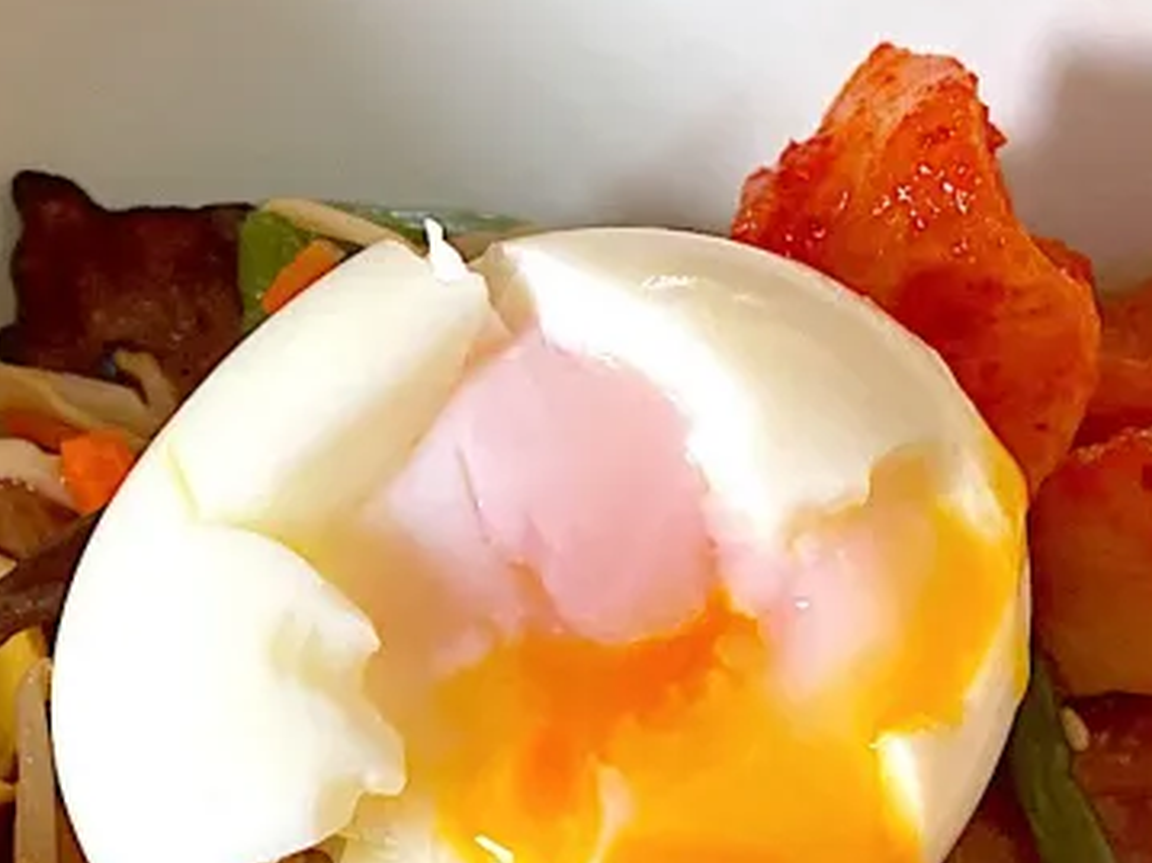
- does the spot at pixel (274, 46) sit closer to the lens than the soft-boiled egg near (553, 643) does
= nope
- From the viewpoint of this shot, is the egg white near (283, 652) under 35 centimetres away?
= yep
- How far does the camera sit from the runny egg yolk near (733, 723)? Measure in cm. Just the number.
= 19.5
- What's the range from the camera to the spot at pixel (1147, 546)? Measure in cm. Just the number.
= 21.4
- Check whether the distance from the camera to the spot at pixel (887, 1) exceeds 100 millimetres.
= yep
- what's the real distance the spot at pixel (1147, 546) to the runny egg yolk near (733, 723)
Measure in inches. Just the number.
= 1.4
